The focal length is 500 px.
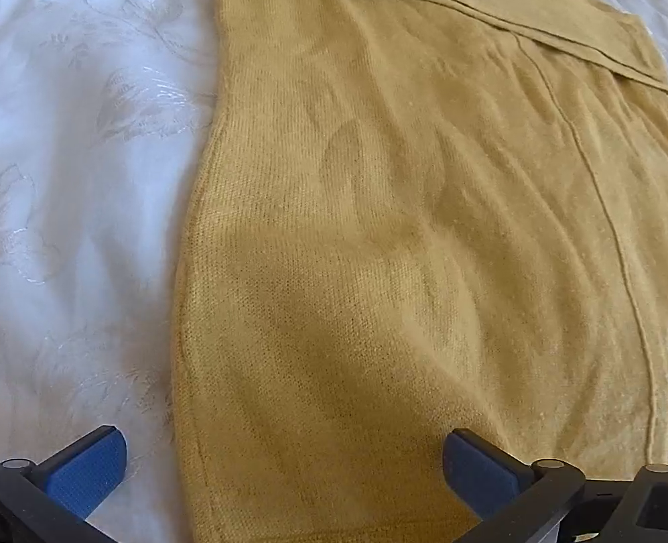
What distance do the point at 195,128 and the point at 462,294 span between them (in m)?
0.129

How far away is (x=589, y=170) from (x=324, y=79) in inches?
6.16

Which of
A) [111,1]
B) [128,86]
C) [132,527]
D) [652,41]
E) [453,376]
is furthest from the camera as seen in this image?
[652,41]

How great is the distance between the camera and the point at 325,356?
16.1 centimetres

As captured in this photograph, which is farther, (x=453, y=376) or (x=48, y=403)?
(x=453, y=376)

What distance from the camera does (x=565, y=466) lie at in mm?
95

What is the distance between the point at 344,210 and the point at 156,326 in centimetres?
8.5

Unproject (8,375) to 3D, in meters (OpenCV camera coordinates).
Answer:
(-0.106, 0.032, 0.137)

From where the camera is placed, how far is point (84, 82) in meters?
0.203

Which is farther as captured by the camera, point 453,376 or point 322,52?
point 322,52

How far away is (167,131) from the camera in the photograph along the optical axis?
19.5 cm

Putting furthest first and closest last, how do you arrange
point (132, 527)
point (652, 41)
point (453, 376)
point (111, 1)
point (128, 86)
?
point (652, 41), point (111, 1), point (128, 86), point (453, 376), point (132, 527)

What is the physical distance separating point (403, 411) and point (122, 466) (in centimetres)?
8.8

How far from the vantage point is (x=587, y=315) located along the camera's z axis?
0.208 meters

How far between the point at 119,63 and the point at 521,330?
0.221 metres

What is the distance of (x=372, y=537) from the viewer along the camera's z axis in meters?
0.141

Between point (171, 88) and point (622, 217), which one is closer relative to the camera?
point (171, 88)

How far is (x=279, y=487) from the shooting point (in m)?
0.143

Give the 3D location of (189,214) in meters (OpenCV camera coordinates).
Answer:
(-0.051, -0.021, 0.174)

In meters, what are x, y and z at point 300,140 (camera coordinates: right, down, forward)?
(-0.014, -0.057, 0.212)

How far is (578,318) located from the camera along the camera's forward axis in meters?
0.205

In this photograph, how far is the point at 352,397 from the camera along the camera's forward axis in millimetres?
156

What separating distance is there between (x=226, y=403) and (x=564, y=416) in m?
0.135
